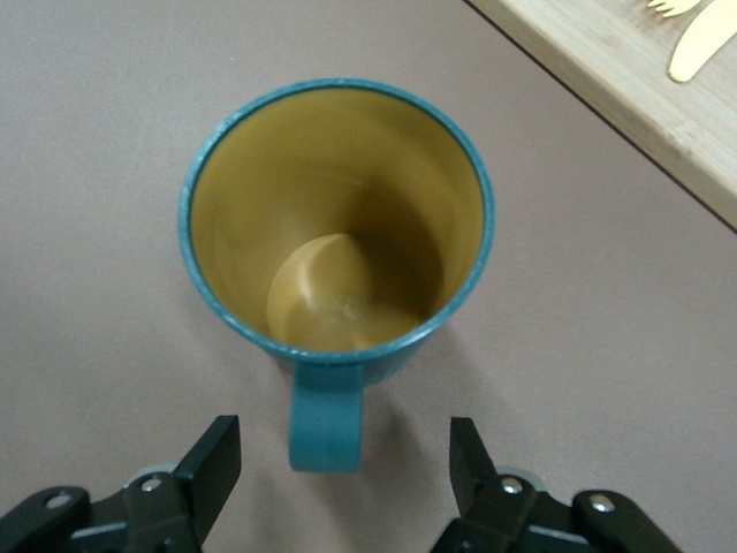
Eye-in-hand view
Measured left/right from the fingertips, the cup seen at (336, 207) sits 0.5 cm left.
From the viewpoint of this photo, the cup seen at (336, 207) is 18.7 cm away.
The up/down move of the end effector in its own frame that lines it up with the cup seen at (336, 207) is 9.1 cm up.
